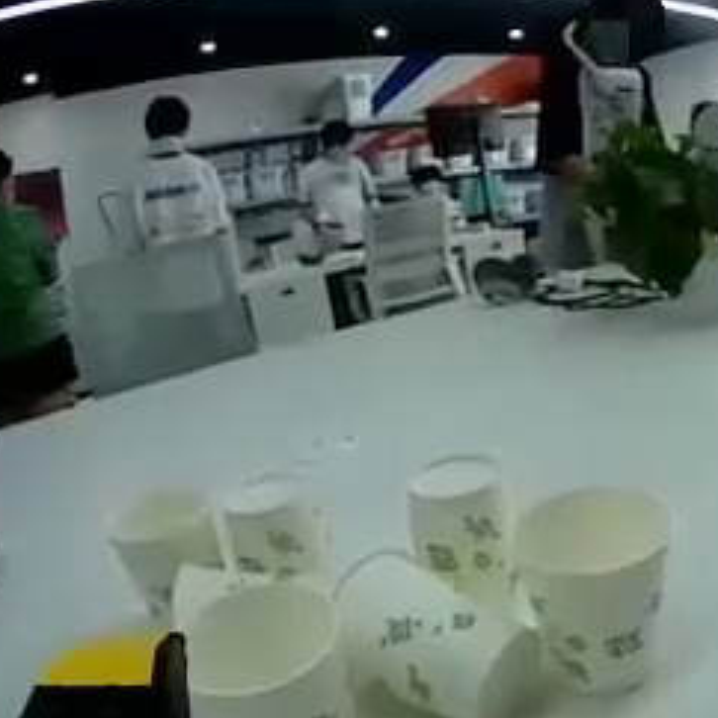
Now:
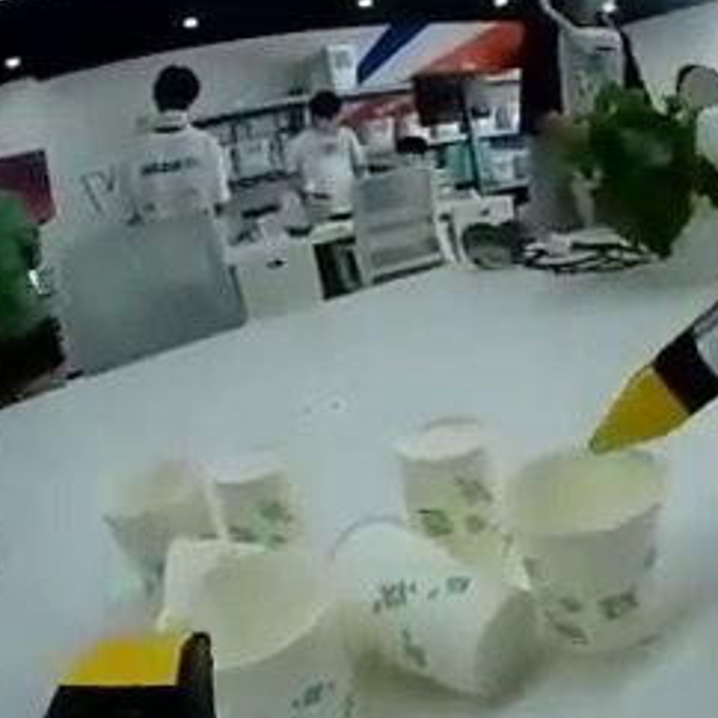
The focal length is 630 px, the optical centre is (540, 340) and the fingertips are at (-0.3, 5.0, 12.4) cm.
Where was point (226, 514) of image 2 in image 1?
[235, 544]
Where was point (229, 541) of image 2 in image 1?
[238, 571]
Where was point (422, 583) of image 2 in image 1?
[428, 618]
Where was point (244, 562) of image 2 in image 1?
[252, 592]
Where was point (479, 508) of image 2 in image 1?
[486, 546]
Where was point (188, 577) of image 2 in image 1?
[195, 605]
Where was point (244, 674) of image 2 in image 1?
[249, 703]
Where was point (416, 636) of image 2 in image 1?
[422, 671]
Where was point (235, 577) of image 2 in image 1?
[243, 606]
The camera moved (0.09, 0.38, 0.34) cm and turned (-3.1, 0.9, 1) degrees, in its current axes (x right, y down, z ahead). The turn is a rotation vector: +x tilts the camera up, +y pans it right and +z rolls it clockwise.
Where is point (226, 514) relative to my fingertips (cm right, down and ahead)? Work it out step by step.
Same point in image 1: (235, 544)
Lens distortion: too large to triangulate
Depth ≈ 30.8 cm
Right of the camera ≈ -17.4 cm
Down from the camera ≈ 9.7 cm
Offset = (right, down, depth) - fingertips = (-17.4, 9.7, 30.8) - (-0.3, 5.0, 12.4) = (-17.1, 4.7, 18.4) cm
If I closed now, would that point be between the fingertips? no
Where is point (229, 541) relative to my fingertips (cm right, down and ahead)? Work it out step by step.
Same point in image 1: (238, 571)
Lens distortion: too large to triangulate
Depth ≈ 30.8 cm
Right of the camera ≈ -17.4 cm
Down from the camera ≈ 11.2 cm
Offset = (right, down, depth) - fingertips = (-17.4, 11.2, 30.8) - (-0.3, 5.0, 12.4) = (-17.1, 6.2, 18.4) cm
If I closed now, would that point be between the fingertips? no
